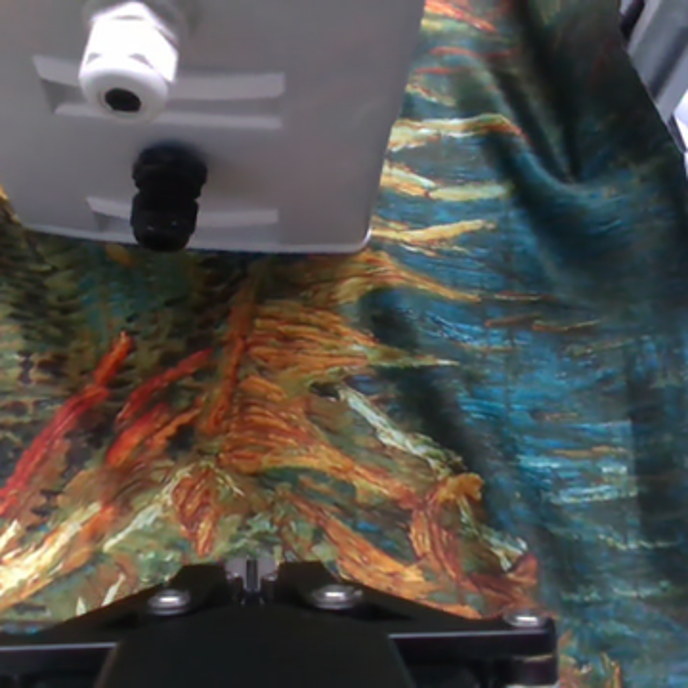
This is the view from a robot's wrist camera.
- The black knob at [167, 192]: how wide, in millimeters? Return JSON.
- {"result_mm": 24}
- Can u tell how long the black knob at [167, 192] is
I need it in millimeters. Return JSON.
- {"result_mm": 41}
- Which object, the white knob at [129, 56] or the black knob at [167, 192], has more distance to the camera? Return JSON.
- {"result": "black knob"}
